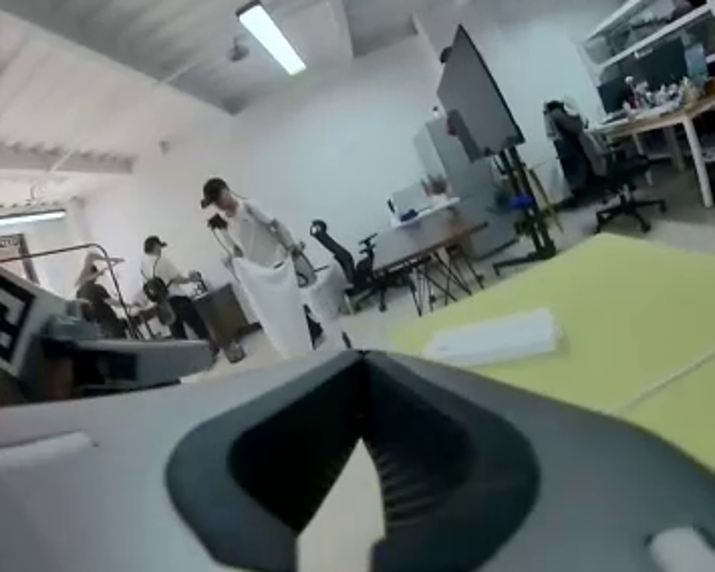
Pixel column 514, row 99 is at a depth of 272.2 cm.
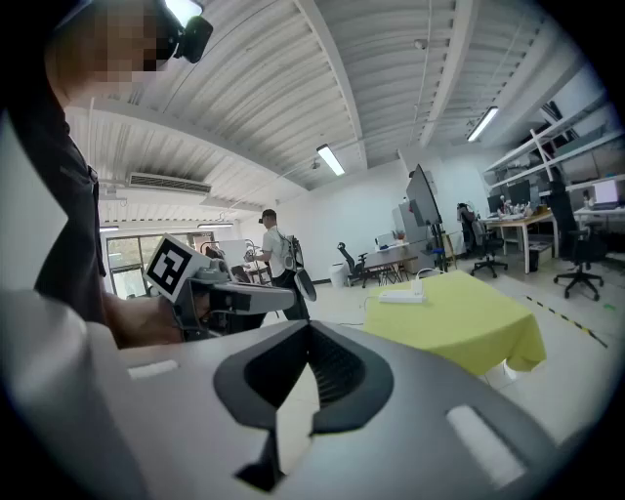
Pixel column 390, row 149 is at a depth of 286.0 cm.
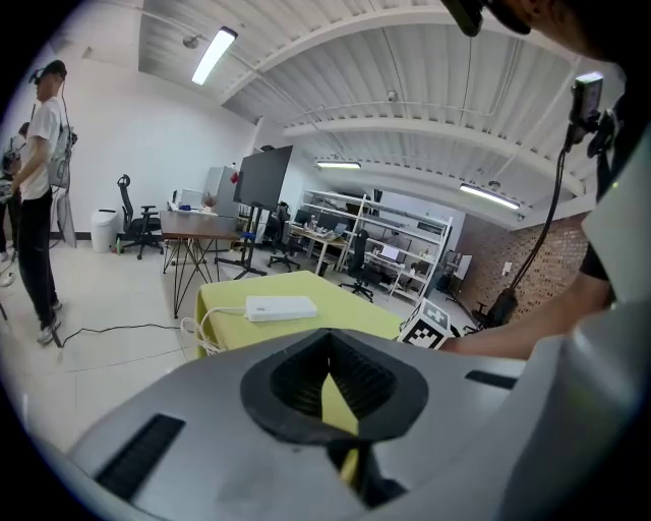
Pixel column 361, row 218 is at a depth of 347.1 cm.
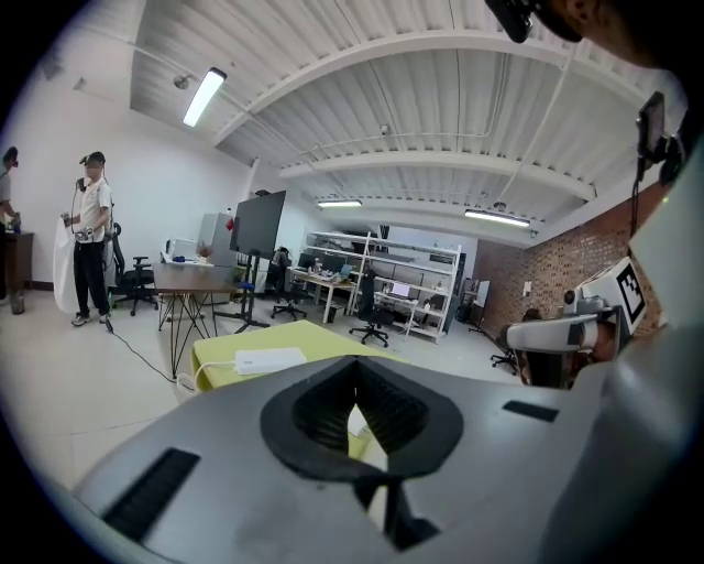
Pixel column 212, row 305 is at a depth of 115.6 cm.
